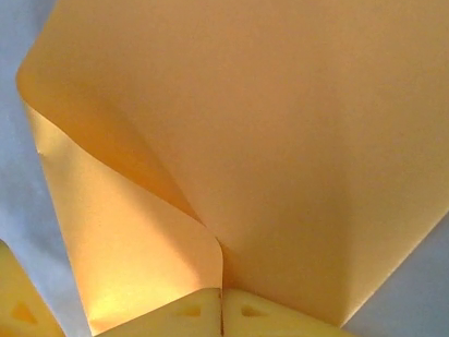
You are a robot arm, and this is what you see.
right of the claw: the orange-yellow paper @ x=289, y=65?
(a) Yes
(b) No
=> a
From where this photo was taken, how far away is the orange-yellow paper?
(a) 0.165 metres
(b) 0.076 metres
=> b
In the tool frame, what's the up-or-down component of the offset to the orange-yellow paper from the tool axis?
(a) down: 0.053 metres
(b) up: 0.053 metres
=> b
